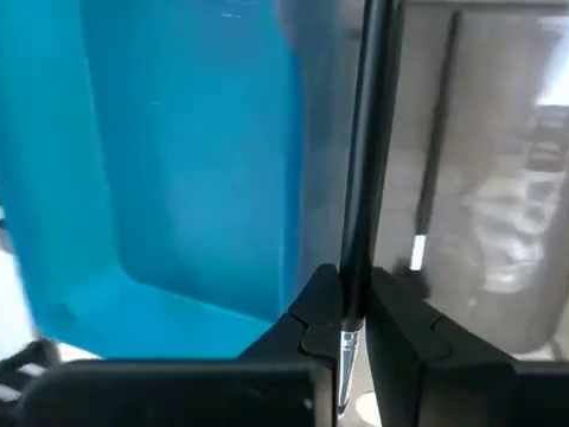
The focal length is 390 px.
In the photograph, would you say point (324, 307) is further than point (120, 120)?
No

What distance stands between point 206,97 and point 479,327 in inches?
8.31

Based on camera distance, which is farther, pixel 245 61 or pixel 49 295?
pixel 49 295

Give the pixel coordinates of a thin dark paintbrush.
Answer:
[355, 142]

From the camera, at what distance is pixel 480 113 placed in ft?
0.577

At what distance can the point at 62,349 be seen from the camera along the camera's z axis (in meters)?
0.395

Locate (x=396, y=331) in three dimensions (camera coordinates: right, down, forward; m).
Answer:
(0.020, 0.021, 0.068)

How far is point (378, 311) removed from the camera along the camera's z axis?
0.079 m

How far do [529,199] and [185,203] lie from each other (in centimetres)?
21.1

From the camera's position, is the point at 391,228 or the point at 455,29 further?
the point at 391,228

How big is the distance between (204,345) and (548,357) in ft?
0.678

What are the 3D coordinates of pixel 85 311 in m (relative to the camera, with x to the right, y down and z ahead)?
(-0.145, 0.072, 0.294)

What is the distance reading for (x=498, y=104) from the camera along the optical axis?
0.171m

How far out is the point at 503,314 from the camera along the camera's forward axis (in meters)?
0.202

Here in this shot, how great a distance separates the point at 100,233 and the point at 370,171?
0.914 ft

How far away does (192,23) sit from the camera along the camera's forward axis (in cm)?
22.6

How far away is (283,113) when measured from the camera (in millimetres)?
221

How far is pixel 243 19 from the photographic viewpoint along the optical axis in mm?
212
